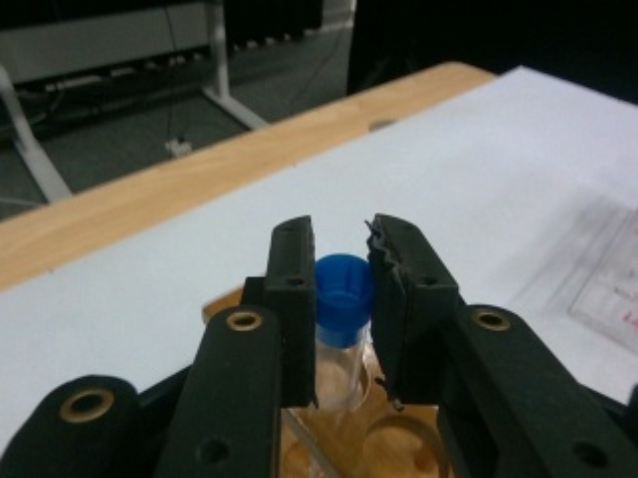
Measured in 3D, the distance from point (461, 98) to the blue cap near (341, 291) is 0.471 m.
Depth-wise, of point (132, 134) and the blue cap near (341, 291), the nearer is the blue cap near (341, 291).
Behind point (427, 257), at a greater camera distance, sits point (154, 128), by 1.562 m.
